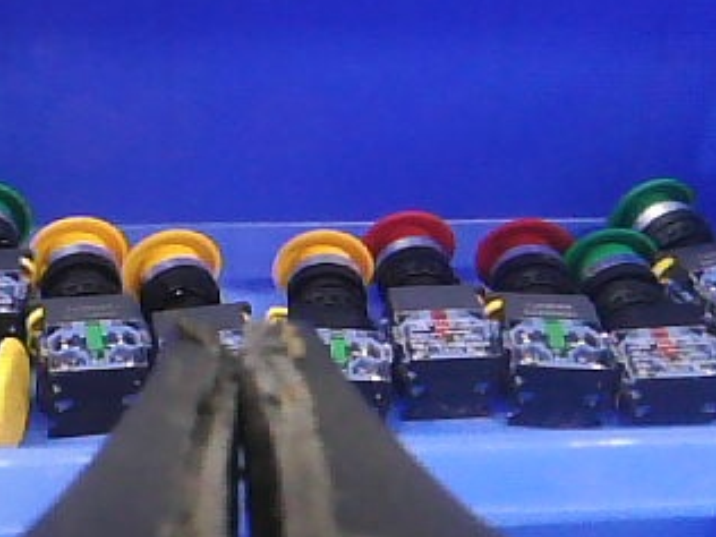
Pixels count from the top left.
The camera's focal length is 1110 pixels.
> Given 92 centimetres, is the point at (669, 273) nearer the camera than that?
Yes
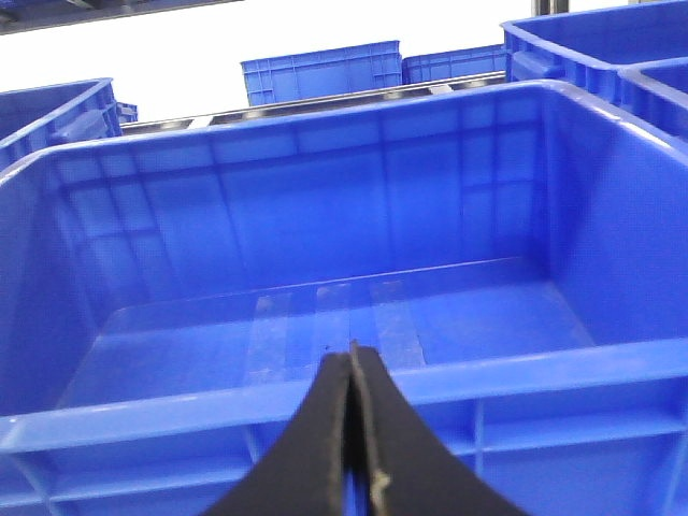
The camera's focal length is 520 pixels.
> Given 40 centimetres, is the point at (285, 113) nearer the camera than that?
No
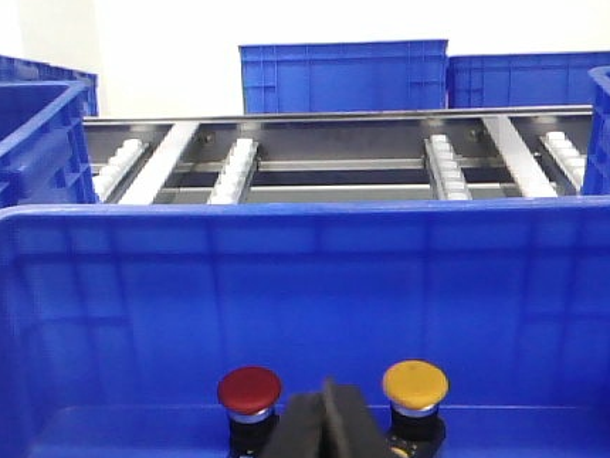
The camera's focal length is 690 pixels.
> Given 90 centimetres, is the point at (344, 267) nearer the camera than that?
Yes
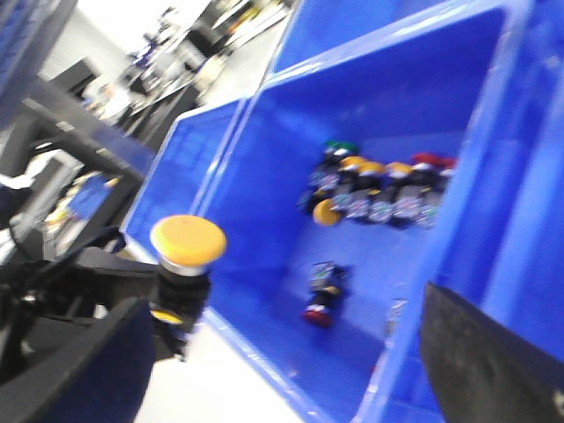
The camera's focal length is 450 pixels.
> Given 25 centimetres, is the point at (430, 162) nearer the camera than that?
No
